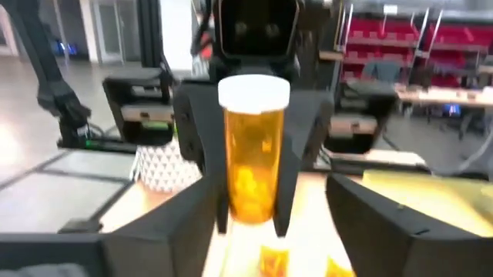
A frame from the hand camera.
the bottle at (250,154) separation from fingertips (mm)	21
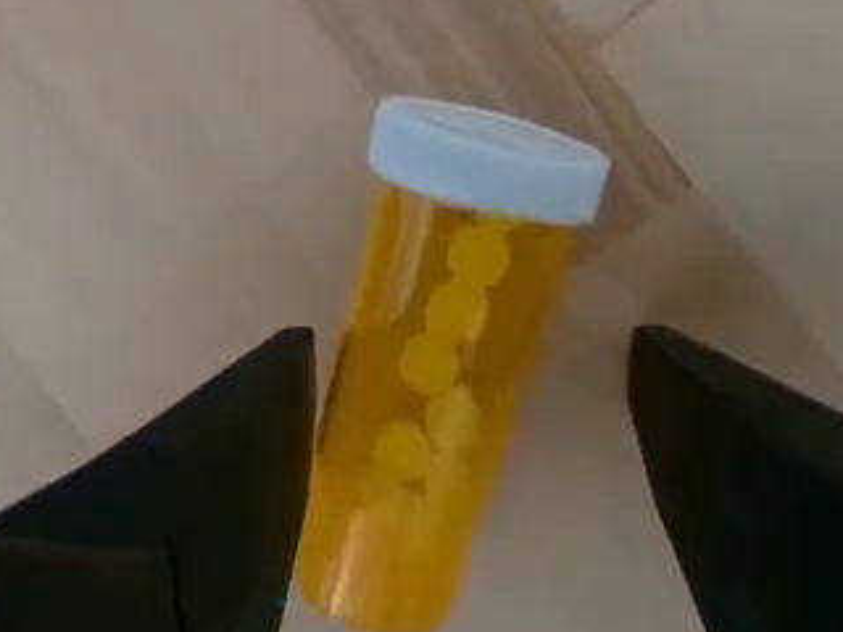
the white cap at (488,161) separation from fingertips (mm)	33
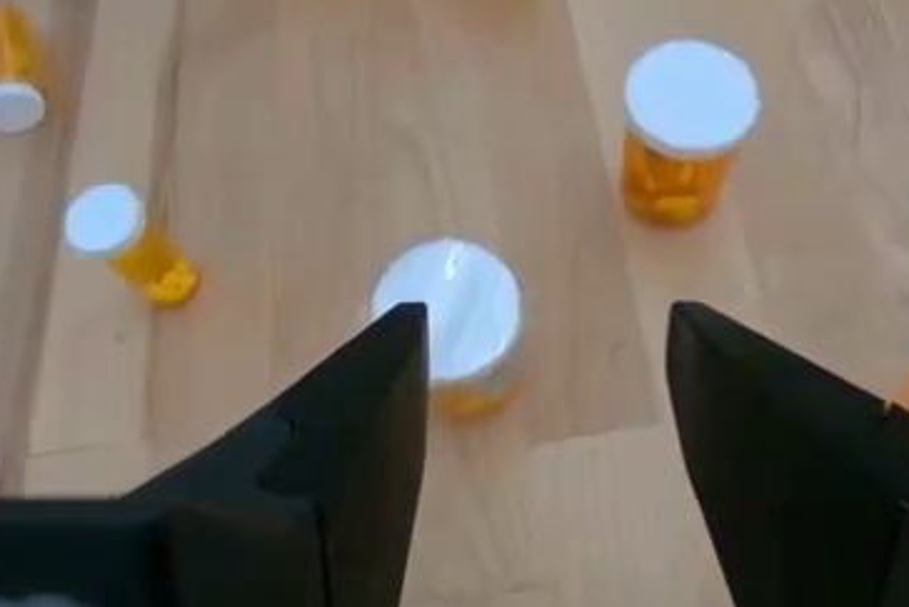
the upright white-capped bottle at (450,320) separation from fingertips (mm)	134
